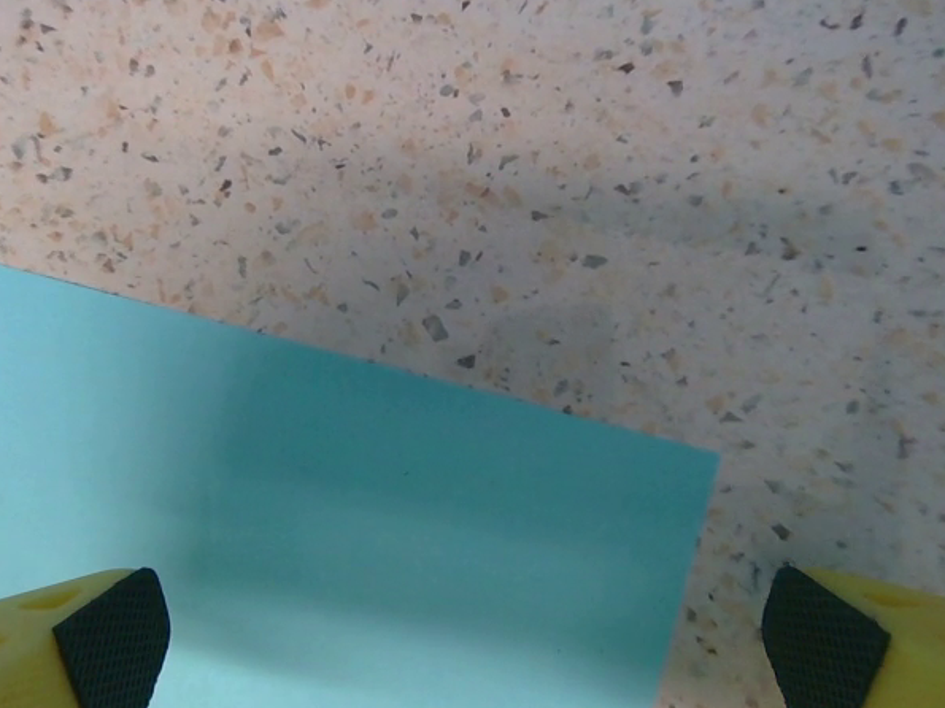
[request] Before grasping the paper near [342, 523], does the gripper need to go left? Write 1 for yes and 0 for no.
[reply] 1
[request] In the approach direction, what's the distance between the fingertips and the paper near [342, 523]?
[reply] Roughly 0.016 m
